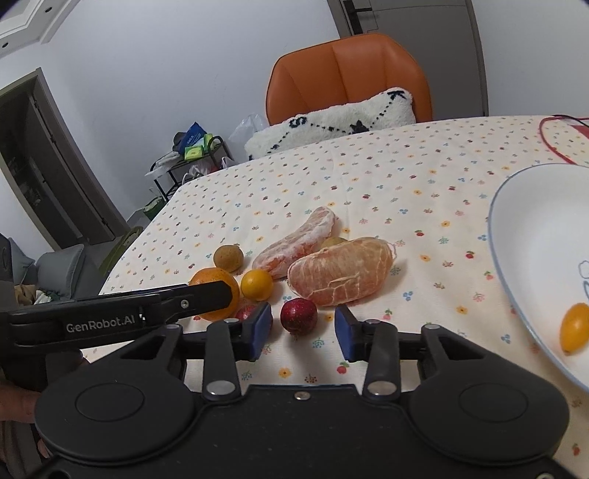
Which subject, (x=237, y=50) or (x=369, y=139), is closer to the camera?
(x=369, y=139)

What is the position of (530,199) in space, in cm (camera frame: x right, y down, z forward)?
(17.6, -3.3, 15.6)

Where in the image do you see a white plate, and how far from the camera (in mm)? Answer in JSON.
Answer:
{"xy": [495, 221], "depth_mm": 141}

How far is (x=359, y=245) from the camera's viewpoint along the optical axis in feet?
0.57

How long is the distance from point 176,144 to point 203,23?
36.60 inches

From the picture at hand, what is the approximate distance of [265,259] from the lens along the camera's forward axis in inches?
8.59

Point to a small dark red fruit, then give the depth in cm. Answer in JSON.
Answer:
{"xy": [298, 316], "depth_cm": 16.6}

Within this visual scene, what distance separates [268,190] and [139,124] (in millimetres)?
2199

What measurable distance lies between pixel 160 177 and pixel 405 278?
7.236 ft

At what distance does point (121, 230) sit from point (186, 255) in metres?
2.75

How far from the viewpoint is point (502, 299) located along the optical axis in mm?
138

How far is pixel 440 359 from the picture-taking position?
66 millimetres

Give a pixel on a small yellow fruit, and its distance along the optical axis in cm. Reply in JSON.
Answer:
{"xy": [256, 283], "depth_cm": 20.0}

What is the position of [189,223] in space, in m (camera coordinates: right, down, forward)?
(-0.158, -0.028, 0.359)

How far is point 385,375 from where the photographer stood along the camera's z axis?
0.06 m

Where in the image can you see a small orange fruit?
(574, 325)

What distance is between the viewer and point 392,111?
63.8 cm

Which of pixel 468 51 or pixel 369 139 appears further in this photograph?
pixel 468 51

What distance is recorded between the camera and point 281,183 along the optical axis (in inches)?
13.88

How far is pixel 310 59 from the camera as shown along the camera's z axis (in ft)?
2.29

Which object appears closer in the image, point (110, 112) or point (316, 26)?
point (316, 26)
